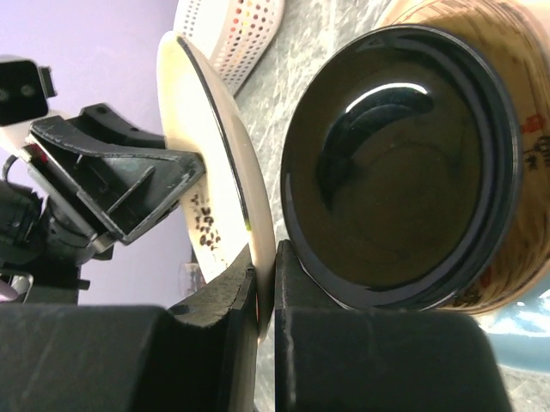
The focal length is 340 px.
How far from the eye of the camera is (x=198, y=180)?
0.718ft

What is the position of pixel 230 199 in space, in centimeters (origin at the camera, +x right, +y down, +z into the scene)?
(-3.0, -0.3, 19.8)

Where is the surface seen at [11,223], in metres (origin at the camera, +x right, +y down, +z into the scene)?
(-0.213, 0.015, 0.263)

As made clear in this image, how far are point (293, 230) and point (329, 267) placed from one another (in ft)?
0.128

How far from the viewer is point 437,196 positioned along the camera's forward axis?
0.507 feet

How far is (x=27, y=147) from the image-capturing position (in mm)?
228

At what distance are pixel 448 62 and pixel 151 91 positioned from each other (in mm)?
719

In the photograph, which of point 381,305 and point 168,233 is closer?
point 381,305

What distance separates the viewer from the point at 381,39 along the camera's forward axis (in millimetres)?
168

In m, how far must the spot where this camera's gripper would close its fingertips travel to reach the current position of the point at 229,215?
0.062

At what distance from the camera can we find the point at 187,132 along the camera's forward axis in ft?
0.673

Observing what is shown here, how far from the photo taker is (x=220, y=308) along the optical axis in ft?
0.243

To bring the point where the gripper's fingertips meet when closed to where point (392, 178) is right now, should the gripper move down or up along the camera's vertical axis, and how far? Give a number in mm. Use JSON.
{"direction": "up", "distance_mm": 33}

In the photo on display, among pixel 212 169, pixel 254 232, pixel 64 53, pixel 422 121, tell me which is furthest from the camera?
pixel 64 53

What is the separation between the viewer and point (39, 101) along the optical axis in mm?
253

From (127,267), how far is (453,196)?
78.4 cm

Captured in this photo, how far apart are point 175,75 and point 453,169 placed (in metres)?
0.142

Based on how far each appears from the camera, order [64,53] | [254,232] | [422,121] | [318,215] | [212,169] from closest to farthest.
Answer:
[254,232] < [422,121] < [212,169] < [318,215] < [64,53]

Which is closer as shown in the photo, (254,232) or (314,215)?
(254,232)

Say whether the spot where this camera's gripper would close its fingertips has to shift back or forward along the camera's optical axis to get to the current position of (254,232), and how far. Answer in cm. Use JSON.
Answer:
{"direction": "back", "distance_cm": 4.1}

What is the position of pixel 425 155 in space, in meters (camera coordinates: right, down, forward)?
(0.069, -0.023, 0.161)

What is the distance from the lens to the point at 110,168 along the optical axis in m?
0.227

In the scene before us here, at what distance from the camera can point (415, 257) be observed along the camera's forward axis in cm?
16.2

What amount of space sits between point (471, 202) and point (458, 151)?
2.3cm

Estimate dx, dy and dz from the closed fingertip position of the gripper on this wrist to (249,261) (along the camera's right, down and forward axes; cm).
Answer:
(-0.5, 0.0, -3.8)

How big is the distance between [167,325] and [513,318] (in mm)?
162

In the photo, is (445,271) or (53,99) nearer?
(445,271)
